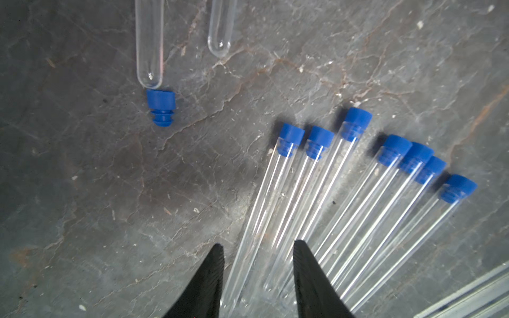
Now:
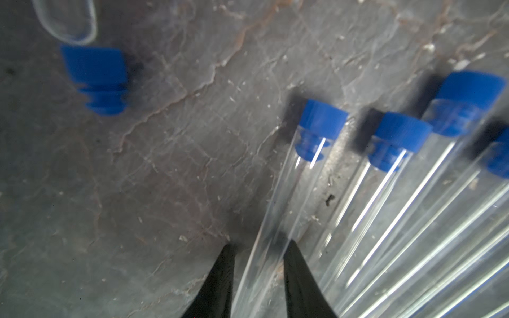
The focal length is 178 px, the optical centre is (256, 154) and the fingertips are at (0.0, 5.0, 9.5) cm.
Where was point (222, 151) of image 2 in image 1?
[225, 150]
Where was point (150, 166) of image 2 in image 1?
[180, 158]
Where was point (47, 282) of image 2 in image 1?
[92, 247]
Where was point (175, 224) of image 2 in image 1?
[192, 200]
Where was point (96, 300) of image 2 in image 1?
[126, 263]
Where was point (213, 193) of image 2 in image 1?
[218, 177]
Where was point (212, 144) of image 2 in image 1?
[220, 145]
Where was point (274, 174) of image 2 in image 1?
[257, 165]
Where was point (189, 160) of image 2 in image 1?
[205, 155]
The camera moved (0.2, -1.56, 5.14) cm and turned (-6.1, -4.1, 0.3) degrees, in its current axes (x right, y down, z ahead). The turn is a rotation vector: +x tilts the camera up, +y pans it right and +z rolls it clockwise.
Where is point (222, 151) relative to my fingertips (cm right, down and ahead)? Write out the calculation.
Same point in image 1: (225, 150)
Lens distortion: small
Without the rotation = (225, 150) rotated by (6.1, 4.1, -0.3) degrees = (238, 131)
Parallax in y = 131 - 151 = -20 px
Pixels from centre = 131 - 154 = -23 px
Depth = (focal length * move down - pixels from centre * move ahead) / parallax = (178 * (-1.56) - (-23) * 5.14) / (-20) = (-277.68 - (-118.22)) / (-20) = -159.46 / (-20) = 8.0 cm
Right of the camera = (x - centre x) * depth / focal length = (222 - 256) * 8.0 / 178 = -1.5 cm
Down from the camera = (y - centre y) * depth / focal length = (151 - 154) * 8.0 / 178 = -0.1 cm
From the fingertips = (right, down, depth) - fingertips = (-1.5, -0.1, 8.0) - (0.0, 5.0, 9.5) = (-1.5, -5.1, -1.5) cm
Between the fingers? no
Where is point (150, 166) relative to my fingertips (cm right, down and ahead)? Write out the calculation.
Same point in image 1: (180, 158)
Lens distortion: small
Without the rotation = (180, 158) rotated by (6.1, 4.1, -0.3) degrees = (194, 140)
Parallax in x = 194 - 150 = 44 px
Pixels from centre = 194 - 256 = -62 px
Depth = (focal length * move right - pixels from centre * move ahead) / parallax = (178 * 0.2 - (-62) * 5.14) / 44 = (35.6 - (-318.68)) / 44 = 354.28 / 44 = 8.1 cm
Right of the camera = (x - centre x) * depth / focal length = (150 - 256) * 8.1 / 178 = -4.8 cm
Down from the camera = (y - centre y) * depth / focal length = (166 - 154) * 8.1 / 178 = 0.5 cm
From the fingertips = (right, down, depth) - fingertips = (-4.8, 0.5, 8.1) - (0.0, 5.0, 9.5) = (-4.8, -4.5, -1.4) cm
Between the fingers? no
